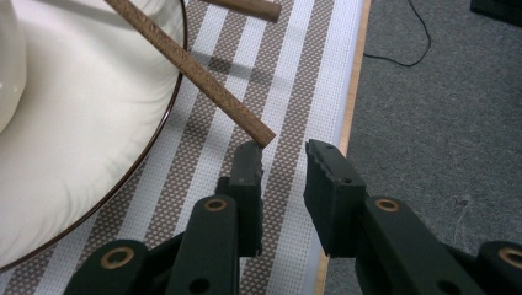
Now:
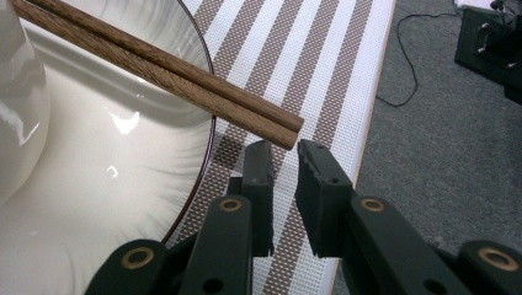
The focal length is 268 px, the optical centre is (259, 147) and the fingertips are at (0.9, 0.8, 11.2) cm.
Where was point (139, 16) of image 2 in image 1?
out of view
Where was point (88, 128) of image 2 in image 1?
[68, 74]
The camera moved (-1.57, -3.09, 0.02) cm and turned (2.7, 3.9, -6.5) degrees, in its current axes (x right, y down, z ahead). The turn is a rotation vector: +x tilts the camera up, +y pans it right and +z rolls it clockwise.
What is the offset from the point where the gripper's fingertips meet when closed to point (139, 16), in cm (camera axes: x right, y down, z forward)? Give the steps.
Match in image 1: out of view, so can't triangulate
Estimated depth ≈ 13.3 cm
Right of the camera = (x - centre x) * depth / focal length = (139 - 259) * 13.3 / 268 = -6.0 cm
Down from the camera = (y - centre y) * depth / focal length = (16 - 147) * 13.3 / 268 = -6.5 cm
Offset = (right, down, depth) - fingertips = (-6.0, -6.5, 13.3) - (0.9, 0.8, 11.2) = (-6.9, -7.3, 2.1) cm
Between the fingers? no
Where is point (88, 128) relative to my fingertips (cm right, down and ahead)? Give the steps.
Match in image 1: (68, 74)
Lens distortion: small
Without the rotation = (68, 74) rotated by (-2.7, -3.9, 6.5) degrees = (51, 61)
Parallax in y = 61 - 128 = -67 px
Pixels from centre = 61 - 147 = -86 px
Depth = (focal length * move down - pixels from centre * move ahead) / parallax = (268 * (-3.09) - (-86) * 0.02) / (-67) = (-828.12 - (-1.72)) / (-67) = -826.4 / (-67) = 12.3 cm
Right of the camera = (x - centre x) * depth / focal length = (88 - 259) * 12.3 / 268 = -7.8 cm
Down from the camera = (y - centre y) * depth / focal length = (128 - 147) * 12.3 / 268 = -0.9 cm
Offset = (right, down, depth) - fingertips = (-7.8, -0.9, 12.3) - (0.9, 0.8, 11.2) = (-8.7, -1.7, 1.1) cm
Between the fingers? no
